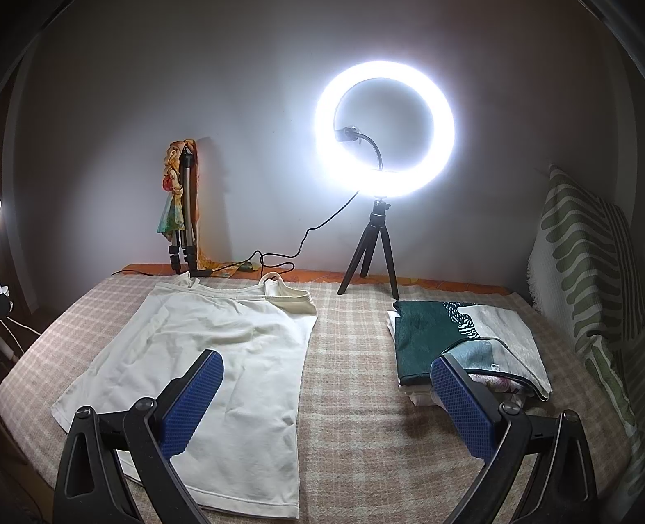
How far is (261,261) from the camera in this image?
63.2 centimetres

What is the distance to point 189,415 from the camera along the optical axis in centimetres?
6.8

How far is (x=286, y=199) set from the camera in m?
0.57

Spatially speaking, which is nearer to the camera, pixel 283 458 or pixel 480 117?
pixel 283 458

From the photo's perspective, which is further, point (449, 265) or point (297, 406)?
point (449, 265)

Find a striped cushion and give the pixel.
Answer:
(586, 260)

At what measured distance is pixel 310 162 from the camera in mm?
541

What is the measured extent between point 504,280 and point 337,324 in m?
0.59

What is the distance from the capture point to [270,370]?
0.31 meters

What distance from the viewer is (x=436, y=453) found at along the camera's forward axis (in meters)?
0.18

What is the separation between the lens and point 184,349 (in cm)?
33.2

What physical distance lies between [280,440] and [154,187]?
26.31 inches

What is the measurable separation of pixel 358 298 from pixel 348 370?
21.2 cm

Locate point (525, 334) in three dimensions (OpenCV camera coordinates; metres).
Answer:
(0.395, 0.134, 0.356)

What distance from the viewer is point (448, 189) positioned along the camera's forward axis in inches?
21.68

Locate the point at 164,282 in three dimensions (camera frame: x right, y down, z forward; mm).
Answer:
(-370, 43, 506)

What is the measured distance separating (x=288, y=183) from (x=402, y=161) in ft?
0.86

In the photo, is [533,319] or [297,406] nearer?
[297,406]

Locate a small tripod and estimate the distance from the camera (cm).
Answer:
(379, 218), 49.5 cm
